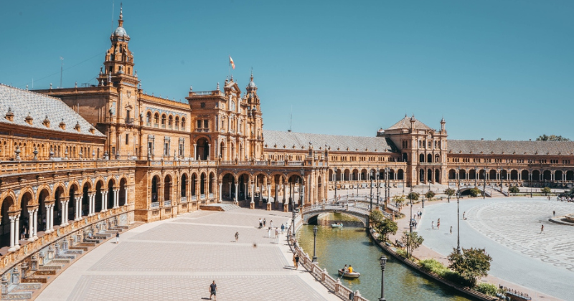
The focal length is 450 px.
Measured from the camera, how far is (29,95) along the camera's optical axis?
49906 millimetres

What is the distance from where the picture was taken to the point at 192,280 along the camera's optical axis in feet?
108

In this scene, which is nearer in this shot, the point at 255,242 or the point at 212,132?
the point at 255,242

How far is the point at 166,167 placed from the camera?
59656 mm

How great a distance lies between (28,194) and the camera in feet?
111

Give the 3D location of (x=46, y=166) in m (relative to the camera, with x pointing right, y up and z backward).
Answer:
(-19.26, -1.29, -35.62)

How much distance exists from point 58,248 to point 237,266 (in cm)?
1507

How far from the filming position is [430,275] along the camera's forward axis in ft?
129

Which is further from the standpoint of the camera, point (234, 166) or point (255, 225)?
point (234, 166)

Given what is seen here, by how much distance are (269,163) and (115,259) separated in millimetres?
37777

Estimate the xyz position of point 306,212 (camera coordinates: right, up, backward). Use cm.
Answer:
(289, -909, -6525)

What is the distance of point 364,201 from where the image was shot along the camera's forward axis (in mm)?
76188

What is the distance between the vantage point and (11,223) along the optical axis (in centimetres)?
3045

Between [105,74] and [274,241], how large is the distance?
1455 inches

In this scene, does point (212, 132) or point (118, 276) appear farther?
point (212, 132)

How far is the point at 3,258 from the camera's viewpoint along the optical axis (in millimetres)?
28391

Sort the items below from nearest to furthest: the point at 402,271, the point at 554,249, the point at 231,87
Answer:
the point at 402,271 < the point at 554,249 < the point at 231,87

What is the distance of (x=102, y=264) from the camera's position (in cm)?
3572

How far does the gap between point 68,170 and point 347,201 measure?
144 feet

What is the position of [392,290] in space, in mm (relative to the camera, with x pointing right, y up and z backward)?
(8651, -11466, -36406)

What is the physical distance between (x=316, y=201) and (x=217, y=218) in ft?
62.8

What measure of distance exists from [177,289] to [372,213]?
33.9 meters

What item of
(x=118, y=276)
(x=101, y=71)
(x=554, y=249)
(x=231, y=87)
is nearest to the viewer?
(x=118, y=276)
